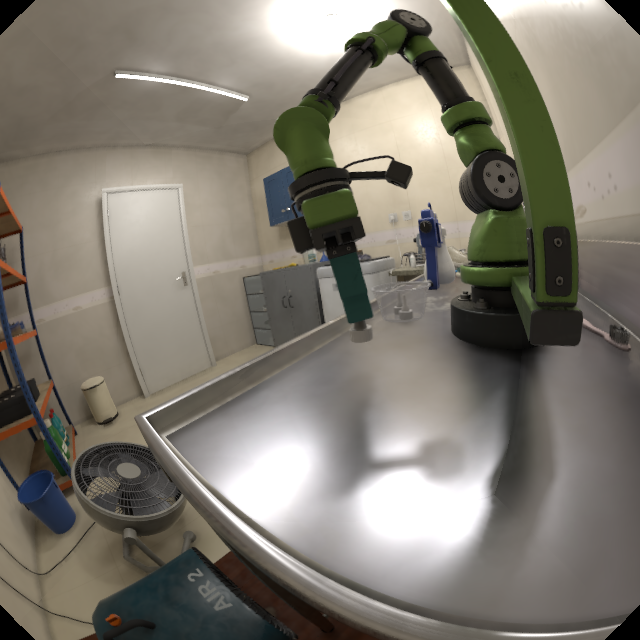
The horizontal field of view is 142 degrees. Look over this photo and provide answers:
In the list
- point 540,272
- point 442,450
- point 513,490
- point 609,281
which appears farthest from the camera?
point 609,281

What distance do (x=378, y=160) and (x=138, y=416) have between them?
8.308 ft

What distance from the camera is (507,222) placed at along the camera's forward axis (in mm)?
247

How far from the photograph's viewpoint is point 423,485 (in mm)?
124

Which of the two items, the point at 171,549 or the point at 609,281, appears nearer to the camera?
the point at 609,281

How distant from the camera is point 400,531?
0.10 meters

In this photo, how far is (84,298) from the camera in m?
1.63

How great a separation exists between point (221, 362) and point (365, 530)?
2.93 m

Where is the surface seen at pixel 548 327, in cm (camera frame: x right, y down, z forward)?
(14.6, 0.5, 12.0)

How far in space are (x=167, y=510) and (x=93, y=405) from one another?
1.66 metres

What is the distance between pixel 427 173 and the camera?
6.004ft

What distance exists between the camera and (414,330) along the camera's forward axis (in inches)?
15.79

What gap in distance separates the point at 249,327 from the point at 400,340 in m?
3.02

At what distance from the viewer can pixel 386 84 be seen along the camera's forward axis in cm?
167.2

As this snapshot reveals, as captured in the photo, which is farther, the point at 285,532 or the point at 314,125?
the point at 314,125

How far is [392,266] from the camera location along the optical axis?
2.12 meters

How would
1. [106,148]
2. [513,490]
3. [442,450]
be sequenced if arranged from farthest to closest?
[106,148] > [442,450] > [513,490]

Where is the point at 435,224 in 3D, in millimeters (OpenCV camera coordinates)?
(348, -288, 688)

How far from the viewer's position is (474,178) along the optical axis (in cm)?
25.4

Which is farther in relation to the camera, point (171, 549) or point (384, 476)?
point (171, 549)

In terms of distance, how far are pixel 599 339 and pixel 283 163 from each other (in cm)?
321.7

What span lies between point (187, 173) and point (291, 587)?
129.03 inches

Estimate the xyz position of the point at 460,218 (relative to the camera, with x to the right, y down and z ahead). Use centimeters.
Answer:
(115.8, -83.6, 179.6)
